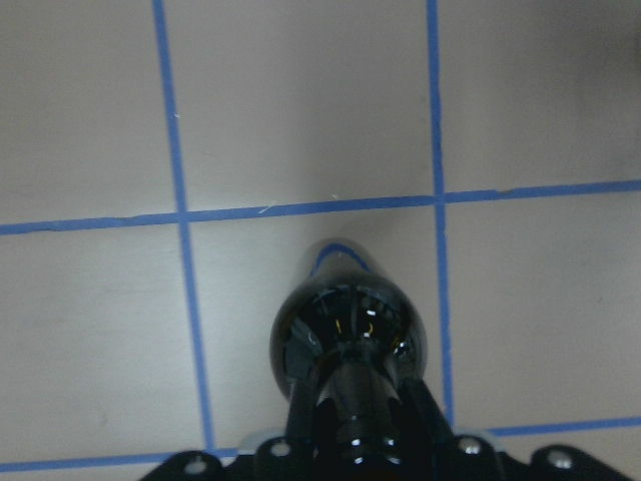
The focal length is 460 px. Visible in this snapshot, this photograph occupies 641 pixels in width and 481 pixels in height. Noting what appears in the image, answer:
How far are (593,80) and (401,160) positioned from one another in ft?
0.625

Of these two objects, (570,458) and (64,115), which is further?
(64,115)

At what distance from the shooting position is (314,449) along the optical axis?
0.422ft

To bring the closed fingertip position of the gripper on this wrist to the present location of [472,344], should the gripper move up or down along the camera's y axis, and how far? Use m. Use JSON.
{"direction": "down", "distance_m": 0.044}

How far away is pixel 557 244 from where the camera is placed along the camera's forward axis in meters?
0.444

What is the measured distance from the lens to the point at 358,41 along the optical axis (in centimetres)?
41.7

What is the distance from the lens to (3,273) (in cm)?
43.9

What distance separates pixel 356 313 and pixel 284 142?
25.9cm

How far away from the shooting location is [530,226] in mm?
441

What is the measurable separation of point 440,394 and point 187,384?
25.0cm

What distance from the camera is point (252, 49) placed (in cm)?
41.7

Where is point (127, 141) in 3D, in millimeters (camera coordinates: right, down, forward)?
(-181, -90, 425)

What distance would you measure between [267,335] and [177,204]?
151 millimetres

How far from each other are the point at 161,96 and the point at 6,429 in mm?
363

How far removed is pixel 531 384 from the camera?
0.461m

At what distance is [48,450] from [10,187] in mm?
262

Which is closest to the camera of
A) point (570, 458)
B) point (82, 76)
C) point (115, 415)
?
point (570, 458)

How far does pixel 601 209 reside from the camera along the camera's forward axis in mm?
440

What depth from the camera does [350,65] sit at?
42.0cm

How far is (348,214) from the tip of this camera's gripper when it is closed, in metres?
0.288

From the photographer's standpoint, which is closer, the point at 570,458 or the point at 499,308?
the point at 570,458

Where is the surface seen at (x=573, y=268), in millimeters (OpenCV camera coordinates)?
(240, 27, 447)

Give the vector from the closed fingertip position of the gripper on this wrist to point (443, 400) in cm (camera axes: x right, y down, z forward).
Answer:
(10.6, 10.2, 30.1)

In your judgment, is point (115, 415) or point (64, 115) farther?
point (115, 415)

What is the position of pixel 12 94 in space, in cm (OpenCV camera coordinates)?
(-28.4, -13.2, 41.8)

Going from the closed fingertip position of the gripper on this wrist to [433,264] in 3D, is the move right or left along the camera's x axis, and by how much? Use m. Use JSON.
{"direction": "right", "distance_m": 0.092}

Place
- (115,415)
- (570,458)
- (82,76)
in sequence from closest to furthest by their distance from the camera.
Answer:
(570,458), (82,76), (115,415)
